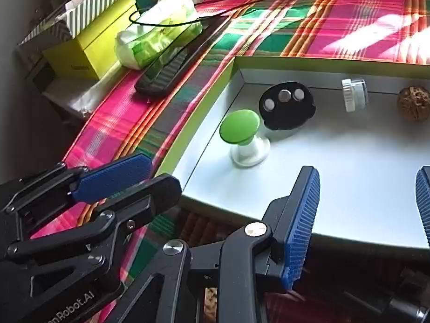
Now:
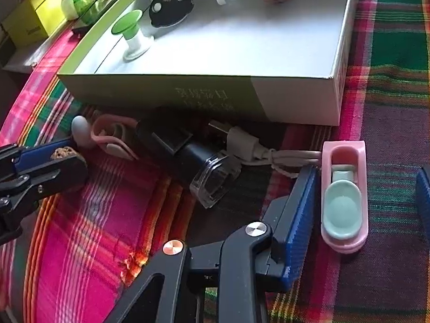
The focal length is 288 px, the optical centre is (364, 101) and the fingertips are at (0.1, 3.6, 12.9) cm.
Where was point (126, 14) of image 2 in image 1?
[235, 114]
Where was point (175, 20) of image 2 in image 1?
[295, 124]
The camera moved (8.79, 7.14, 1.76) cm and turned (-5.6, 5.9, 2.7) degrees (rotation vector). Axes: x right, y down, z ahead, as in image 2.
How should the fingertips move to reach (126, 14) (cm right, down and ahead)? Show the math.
Same point in image 1: (235, 114)
Lens distortion: too large to triangulate
Estimated depth ≈ 17.8 cm
Right of the camera ≈ -20.9 cm
Down from the camera ≈ -7.6 cm
From the fingertips = (right, down, depth) - fingertips = (-20.9, -7.6, 17.8) - (0.1, 3.6, 12.9) = (-21.0, -11.2, 4.9) cm
Would closing now pinch that exact spot? no
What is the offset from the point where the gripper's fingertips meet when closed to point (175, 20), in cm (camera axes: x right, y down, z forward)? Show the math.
Same point in image 1: (295, 124)
Lens distortion: too large to triangulate
Estimated depth ≈ 20.5 cm
Right of the camera ≈ -16.6 cm
Down from the camera ≈ -7.1 cm
From the fingertips = (right, down, depth) - fingertips = (-16.6, -7.1, 20.5) - (0.1, 3.6, 12.9) = (-16.7, -10.7, 7.6) cm
Would closing now pinch that exact spot? no
